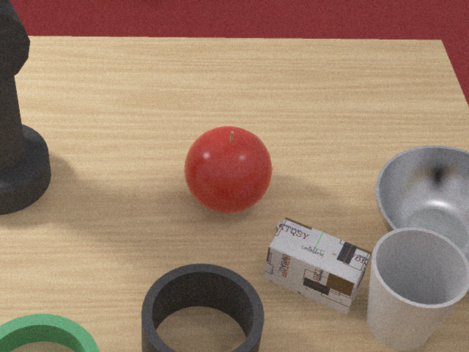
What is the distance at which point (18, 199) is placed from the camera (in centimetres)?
70.6

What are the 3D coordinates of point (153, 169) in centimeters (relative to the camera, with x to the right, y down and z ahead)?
(-7.6, -0.6, 76.7)

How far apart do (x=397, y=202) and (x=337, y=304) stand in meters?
0.130

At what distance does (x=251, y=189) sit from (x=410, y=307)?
174 mm

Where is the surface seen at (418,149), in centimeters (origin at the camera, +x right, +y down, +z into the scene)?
(16.8, -2.4, 74.6)

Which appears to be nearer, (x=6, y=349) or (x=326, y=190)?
(x=6, y=349)

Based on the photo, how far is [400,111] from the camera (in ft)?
2.793

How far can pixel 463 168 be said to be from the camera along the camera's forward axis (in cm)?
75.4

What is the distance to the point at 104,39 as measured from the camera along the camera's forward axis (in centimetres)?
89.4

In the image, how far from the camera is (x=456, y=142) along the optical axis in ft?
2.708

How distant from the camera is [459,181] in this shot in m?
0.758

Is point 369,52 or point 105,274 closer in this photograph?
point 105,274

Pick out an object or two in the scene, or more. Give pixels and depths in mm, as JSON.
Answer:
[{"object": "box", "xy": [316, 265], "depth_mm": 649}]

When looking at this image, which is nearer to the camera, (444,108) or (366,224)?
(366,224)

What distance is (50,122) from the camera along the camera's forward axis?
80.0cm

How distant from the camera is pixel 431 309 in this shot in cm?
59.2

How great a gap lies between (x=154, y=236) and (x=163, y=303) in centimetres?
9.1

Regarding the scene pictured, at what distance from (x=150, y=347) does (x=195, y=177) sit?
0.166 meters
